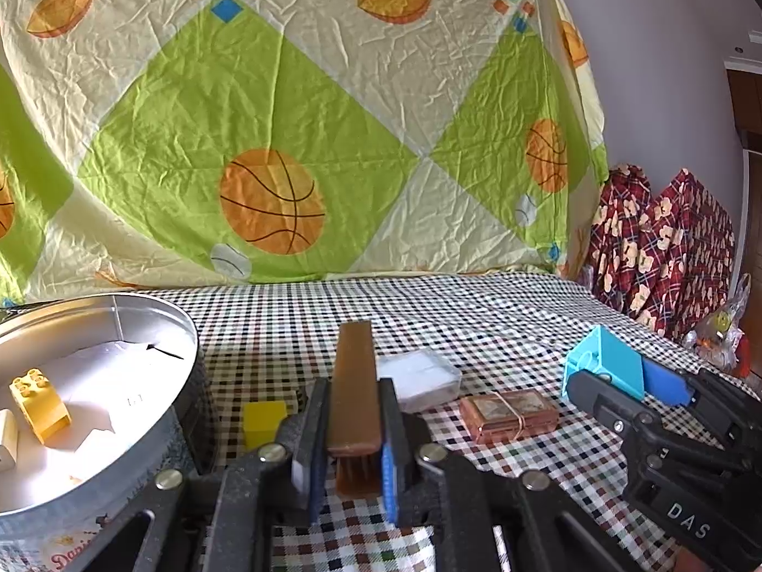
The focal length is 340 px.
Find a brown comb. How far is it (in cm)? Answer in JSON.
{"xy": [354, 405], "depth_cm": 10.6}
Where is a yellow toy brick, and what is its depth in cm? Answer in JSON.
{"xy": [263, 417], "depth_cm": 20.1}
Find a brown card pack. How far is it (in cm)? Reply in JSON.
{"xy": [510, 415], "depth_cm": 21.8}
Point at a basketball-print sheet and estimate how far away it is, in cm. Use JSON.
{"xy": [147, 107], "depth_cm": 34.1}
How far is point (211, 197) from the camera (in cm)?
42.5
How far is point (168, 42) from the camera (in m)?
0.31
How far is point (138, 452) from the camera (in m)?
0.11
